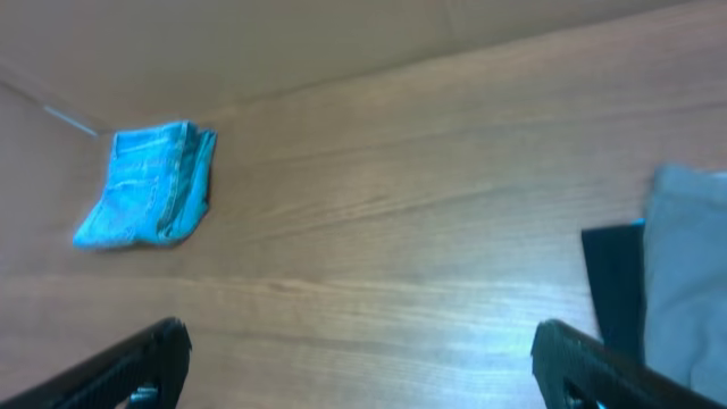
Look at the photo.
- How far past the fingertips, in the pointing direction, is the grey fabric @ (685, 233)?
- 8.4 in
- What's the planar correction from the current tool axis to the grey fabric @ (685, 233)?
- right: 11.3 in, then down: 3.5 in
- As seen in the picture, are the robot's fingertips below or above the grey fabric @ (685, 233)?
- below
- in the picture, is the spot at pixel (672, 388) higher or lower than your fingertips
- lower
